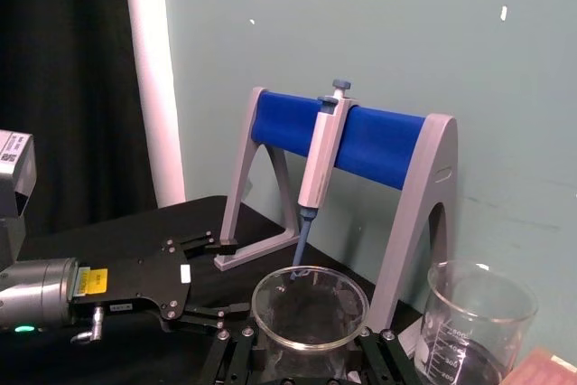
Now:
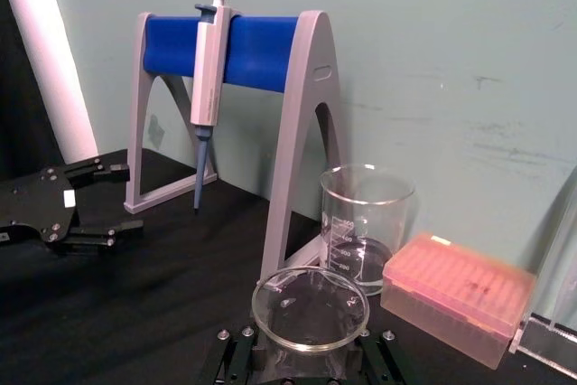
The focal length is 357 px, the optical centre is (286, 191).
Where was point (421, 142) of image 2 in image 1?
[543, 249]
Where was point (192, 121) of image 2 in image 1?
[300, 202]
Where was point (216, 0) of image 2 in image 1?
[337, 92]
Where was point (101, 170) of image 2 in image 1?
[212, 243]
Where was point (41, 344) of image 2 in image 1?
out of view
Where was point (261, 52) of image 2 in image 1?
[378, 145]
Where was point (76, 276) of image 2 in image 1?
[171, 334]
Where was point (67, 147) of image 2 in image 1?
[159, 186]
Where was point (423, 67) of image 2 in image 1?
[555, 173]
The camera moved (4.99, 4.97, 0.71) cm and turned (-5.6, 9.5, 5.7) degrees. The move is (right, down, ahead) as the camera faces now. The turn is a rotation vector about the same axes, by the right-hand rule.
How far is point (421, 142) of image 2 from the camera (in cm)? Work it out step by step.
Match in image 1: (543, 249)
Lens distortion: small
Without the rotation = (543, 249) rotated by (5.6, -9.5, -5.7) degrees = (463, 189)
Shift in y = 189 − 142 = 47 px
Pixels from centre = 189 − 191 = -2 px
Depth = (focal length × move down − pixels from centre × move ahead) / shift = (357 × 4.97 − (-2) × 0.71) / 47 = (1774.29 − (-1.42)) / 47 = 1775.71 / 47 = 37.8 cm
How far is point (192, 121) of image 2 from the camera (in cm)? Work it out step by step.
Match in image 1: (300, 202)
Lens distortion: small
Without the rotation = (300, 202) rotated by (5.6, -9.5, -5.7) degrees = (240, 169)
Shift in x = 240 − 192 = 48 px
Pixels from centre = 240 − 286 = -46 px
Depth = (focal length × move right − pixels from centre × move ahead) / shift = (357 × 4.99 − (-46) × 0.71) / 48 = (1781.43 − (-32.66)) / 48 = 1814.09 / 48 = 37.8 cm
